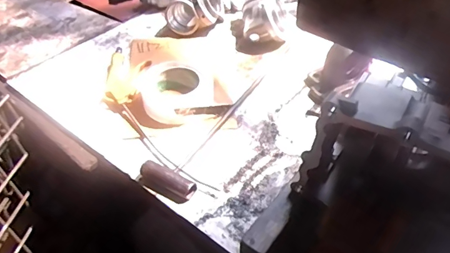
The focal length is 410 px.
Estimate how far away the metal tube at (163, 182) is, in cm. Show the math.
Opposite edges: (140, 168), (192, 196)
Actual span ≈ 8.3 cm
Span in pixels = √((192 - 140)² + (196 - 168)²) = 59 px
Distance = focal length × actual span / span in pixels = 410 × 8.3 / 59 = 57.7 cm
